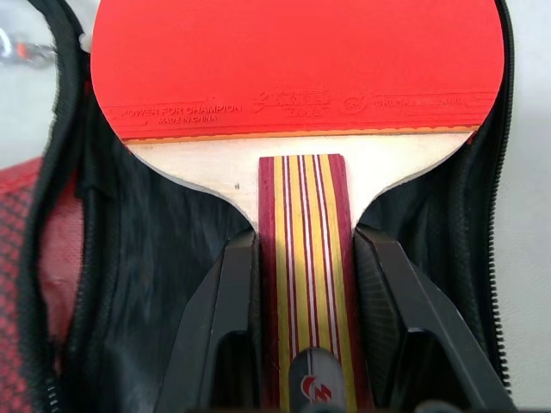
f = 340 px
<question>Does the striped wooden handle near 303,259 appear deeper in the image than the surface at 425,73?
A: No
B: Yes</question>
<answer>A</answer>
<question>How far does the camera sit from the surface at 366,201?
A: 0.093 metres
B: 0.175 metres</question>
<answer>A</answer>
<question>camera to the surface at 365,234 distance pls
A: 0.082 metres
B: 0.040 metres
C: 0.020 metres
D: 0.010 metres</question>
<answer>A</answer>
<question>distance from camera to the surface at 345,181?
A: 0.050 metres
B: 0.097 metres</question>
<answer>B</answer>
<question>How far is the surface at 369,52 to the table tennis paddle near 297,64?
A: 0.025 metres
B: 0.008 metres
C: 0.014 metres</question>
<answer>A</answer>
